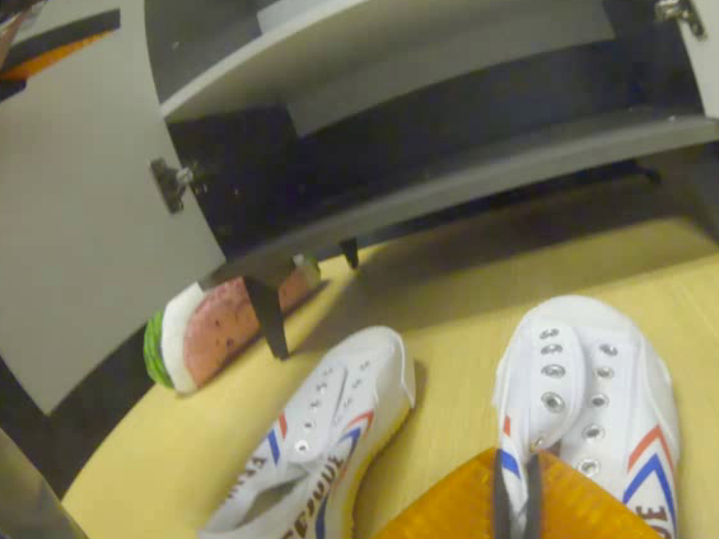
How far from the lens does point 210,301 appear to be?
464 mm

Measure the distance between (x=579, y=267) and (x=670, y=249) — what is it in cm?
8.4

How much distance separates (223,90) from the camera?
358mm

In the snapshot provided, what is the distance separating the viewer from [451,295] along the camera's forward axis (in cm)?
38.8

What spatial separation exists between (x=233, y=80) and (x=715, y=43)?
0.388 meters

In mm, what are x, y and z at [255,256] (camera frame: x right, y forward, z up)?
(-95, 358, 14)

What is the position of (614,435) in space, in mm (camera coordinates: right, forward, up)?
(90, 119, -72)

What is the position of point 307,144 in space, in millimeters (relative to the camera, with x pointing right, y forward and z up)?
(-89, 585, 206)

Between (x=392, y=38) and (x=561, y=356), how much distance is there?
41.9 cm

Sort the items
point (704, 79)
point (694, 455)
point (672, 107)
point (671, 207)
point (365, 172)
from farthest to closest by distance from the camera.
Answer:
point (365, 172)
point (671, 207)
point (672, 107)
point (704, 79)
point (694, 455)

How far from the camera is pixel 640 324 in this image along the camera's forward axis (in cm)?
21.6

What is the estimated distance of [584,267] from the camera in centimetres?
31.4

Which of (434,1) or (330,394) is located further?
(434,1)

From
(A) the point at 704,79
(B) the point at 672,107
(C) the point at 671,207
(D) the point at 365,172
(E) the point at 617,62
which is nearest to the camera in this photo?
(A) the point at 704,79

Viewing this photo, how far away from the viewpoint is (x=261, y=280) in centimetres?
39.4

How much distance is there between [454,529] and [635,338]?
5.14 inches

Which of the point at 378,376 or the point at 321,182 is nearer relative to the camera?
the point at 378,376

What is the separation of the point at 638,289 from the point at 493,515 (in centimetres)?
24.3

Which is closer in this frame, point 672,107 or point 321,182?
point 672,107

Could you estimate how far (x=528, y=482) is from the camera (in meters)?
0.102

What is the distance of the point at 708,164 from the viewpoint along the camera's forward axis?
0.679 feet

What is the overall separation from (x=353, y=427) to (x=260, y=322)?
0.235 meters

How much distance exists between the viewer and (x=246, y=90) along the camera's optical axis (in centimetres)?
39.8
